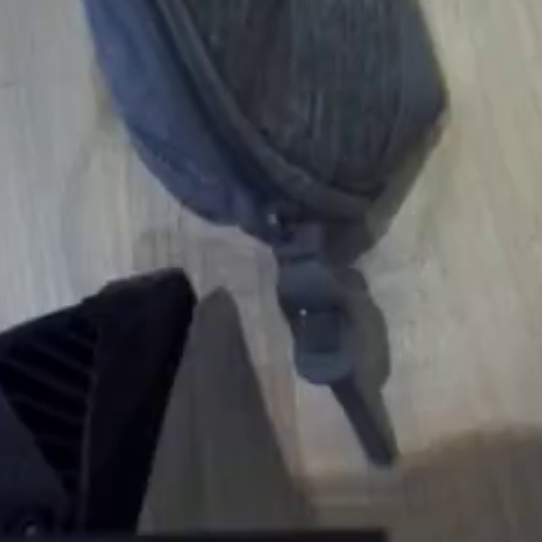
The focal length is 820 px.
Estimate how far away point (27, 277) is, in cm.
24.1
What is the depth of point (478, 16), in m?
0.227
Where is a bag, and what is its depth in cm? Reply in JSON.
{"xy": [262, 18], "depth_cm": 16.8}
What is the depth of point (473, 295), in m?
0.213
